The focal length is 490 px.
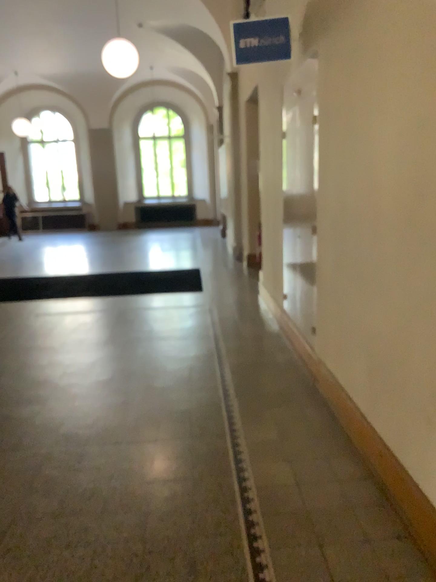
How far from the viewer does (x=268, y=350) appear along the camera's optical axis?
4250 mm

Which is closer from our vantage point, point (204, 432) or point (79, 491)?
point (79, 491)

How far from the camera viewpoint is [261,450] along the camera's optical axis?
265 cm

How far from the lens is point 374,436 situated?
2.33 metres

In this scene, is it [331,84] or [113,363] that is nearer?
[331,84]

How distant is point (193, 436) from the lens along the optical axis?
2.83 meters

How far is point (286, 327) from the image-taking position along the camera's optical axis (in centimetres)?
436

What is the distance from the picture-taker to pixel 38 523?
2.16m

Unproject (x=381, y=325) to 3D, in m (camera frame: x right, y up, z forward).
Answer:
(0.75, -0.18, 2.24)

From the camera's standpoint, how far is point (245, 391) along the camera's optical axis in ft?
11.2

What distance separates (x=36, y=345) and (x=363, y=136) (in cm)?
350

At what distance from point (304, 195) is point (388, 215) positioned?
5.51 ft

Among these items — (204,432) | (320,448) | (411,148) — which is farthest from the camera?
(204,432)

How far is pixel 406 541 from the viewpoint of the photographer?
6.42 feet

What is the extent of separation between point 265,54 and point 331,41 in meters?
0.88

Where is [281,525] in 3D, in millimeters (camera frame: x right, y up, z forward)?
(272, -1011, 2074)

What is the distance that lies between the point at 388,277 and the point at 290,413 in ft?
4.18

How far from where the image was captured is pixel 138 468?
2.54 meters

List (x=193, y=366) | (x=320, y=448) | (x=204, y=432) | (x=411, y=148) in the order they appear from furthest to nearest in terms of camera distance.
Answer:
(x=193, y=366) > (x=204, y=432) > (x=320, y=448) > (x=411, y=148)

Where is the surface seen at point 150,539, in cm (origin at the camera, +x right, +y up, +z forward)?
(-28, -105, 203)

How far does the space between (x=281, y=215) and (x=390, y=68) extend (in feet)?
6.64

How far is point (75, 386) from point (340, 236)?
7.13 ft

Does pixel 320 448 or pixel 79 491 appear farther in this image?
pixel 320 448
